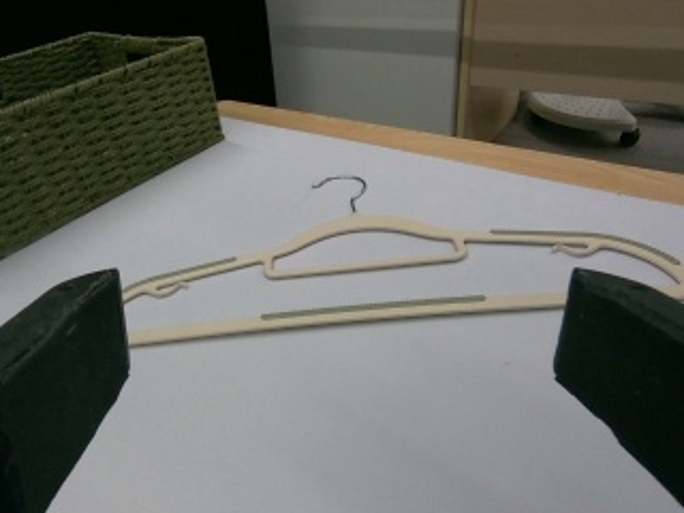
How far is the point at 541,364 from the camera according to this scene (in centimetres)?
27.3

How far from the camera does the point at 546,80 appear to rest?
139.0 cm

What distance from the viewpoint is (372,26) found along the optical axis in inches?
60.32

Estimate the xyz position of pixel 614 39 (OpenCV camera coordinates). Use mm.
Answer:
(690, -554, 1247)

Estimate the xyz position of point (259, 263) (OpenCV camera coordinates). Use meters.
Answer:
(-0.066, 0.006, 0.368)

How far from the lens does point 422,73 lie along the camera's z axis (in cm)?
153.8

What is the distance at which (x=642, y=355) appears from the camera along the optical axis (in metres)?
0.078

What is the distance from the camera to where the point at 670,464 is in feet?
0.248

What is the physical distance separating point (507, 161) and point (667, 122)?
1761 mm

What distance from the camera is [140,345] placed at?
0.303 meters

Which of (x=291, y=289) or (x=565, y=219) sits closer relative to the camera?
(x=291, y=289)

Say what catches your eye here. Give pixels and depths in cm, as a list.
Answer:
- desk (402, 281): 33.8 cm

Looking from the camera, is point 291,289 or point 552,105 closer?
point 291,289

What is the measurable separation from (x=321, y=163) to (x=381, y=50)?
1.225m

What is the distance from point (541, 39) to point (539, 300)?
50.27 inches

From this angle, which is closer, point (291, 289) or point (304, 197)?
point (291, 289)

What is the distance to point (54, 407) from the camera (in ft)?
0.209

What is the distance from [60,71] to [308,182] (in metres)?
0.432
